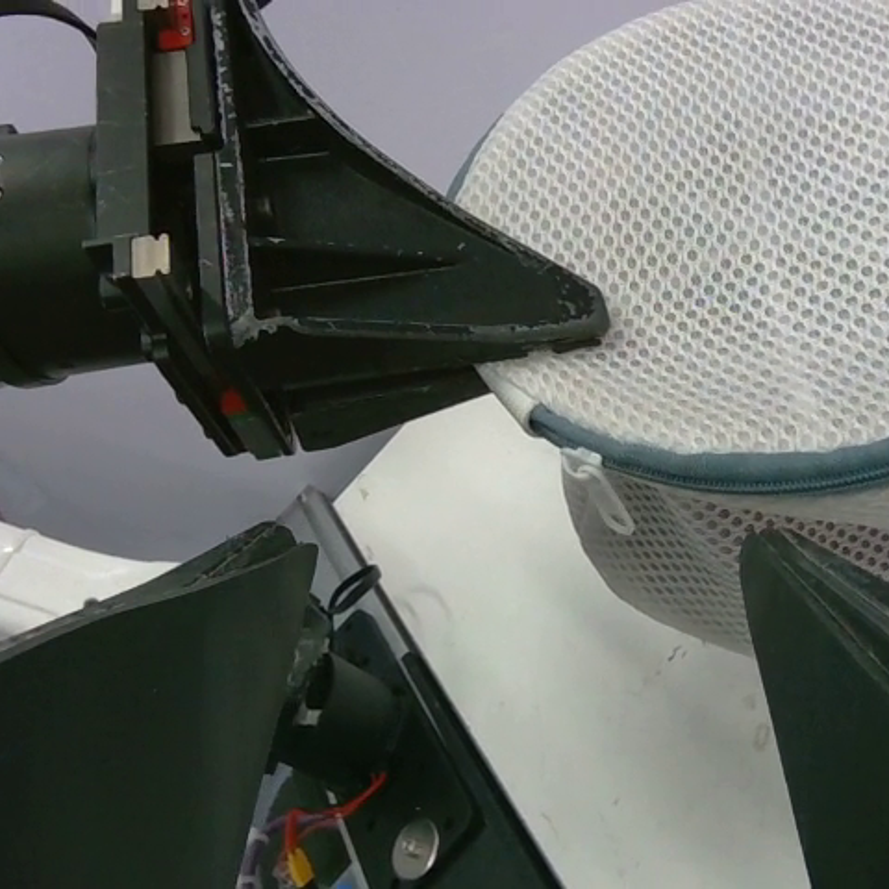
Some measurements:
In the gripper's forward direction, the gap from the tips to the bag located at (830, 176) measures 8.3cm.
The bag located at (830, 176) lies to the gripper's right.
